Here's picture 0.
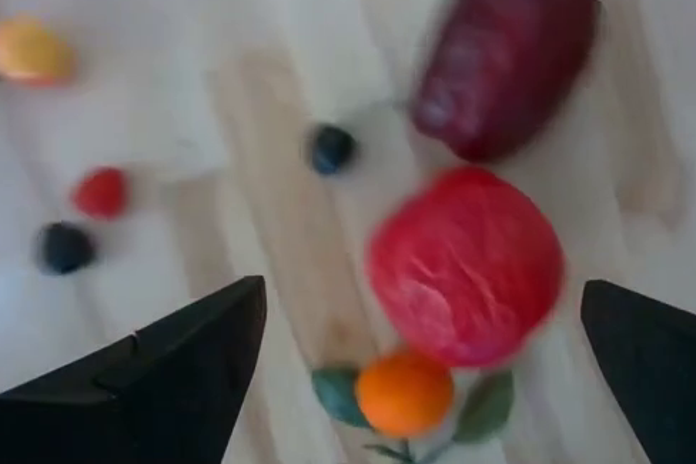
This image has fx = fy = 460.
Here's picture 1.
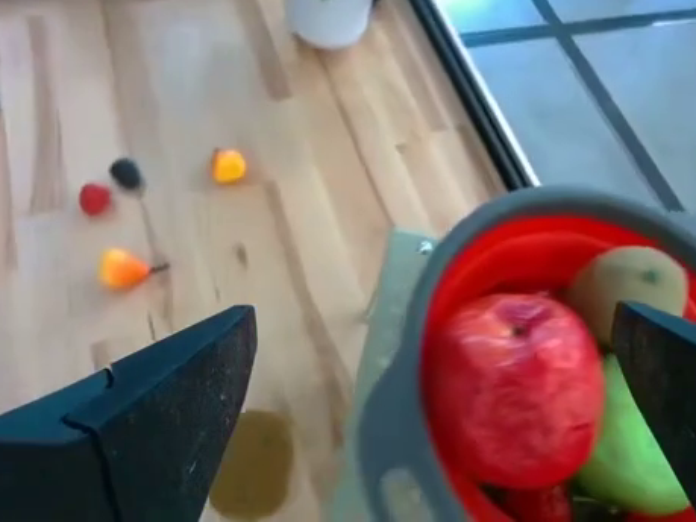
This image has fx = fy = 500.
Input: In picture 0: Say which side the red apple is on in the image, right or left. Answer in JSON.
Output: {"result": "right"}
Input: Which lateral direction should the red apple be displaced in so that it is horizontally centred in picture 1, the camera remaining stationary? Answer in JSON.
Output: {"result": "left"}
